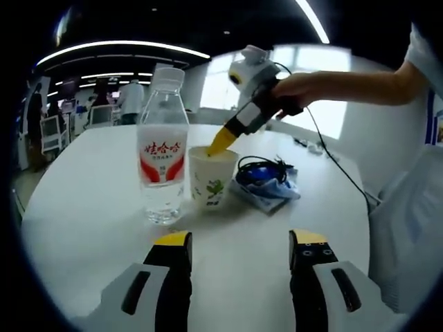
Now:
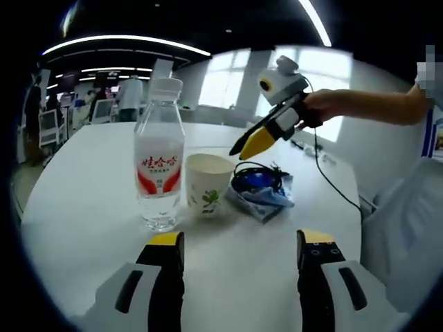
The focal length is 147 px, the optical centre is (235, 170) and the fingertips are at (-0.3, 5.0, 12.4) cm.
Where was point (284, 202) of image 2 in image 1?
[289, 194]
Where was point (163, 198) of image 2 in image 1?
[167, 187]
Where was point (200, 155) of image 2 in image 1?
[203, 148]
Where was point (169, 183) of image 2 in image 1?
[172, 170]
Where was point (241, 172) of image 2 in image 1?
[245, 167]
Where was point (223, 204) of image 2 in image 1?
[227, 196]
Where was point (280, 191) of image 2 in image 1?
[285, 183]
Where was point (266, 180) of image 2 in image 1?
[271, 173]
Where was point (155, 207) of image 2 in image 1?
[158, 197]
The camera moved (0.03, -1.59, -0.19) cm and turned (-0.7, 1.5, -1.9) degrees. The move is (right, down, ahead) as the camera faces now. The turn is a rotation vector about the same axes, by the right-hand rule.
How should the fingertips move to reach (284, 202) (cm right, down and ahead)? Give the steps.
In image 1: (289, 194)
Lens distortion: small
Without the rotation = (289, 194) rotated by (0.7, -1.5, 1.9) degrees = (284, 194)
Shift in y = 194 - 202 = -8 px, too small to triangulate
Depth by eye: about 24.9 cm
Right of the camera: about 8.6 cm
Down from the camera: about 5.7 cm
From the fingertips = (right, down, depth) - fingertips = (8.6, 5.7, 24.9) - (-0.3, 5.0, 12.4) = (8.9, 0.7, 12.5) cm
Between the fingers? no
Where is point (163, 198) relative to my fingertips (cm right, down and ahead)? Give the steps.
In image 1: (167, 187)
Lens distortion: too large to triangulate
Depth by eye: about 13.9 cm
Right of the camera: about -7.6 cm
Down from the camera: about 3.0 cm
From the fingertips = (right, down, depth) - fingertips = (-7.6, 3.0, 13.9) - (-0.3, 5.0, 12.4) = (-7.3, -2.0, 1.5) cm
Between the fingers? no
